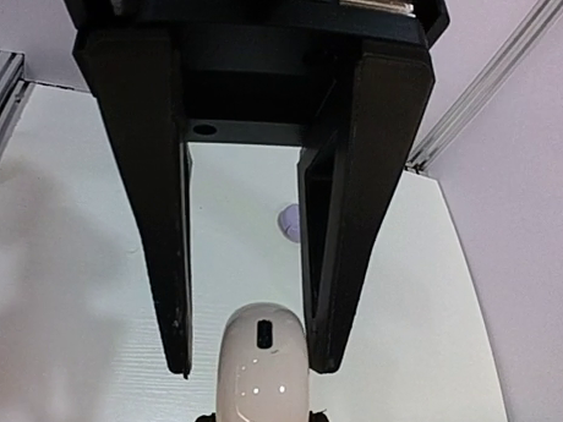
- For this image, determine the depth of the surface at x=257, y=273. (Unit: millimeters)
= 478
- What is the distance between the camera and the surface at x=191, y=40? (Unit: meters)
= 0.089
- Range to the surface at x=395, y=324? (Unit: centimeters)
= 51.2
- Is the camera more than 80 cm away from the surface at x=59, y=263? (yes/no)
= no
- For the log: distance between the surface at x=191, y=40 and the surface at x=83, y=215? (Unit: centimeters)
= 39.3
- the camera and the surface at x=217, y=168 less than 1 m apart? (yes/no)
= yes
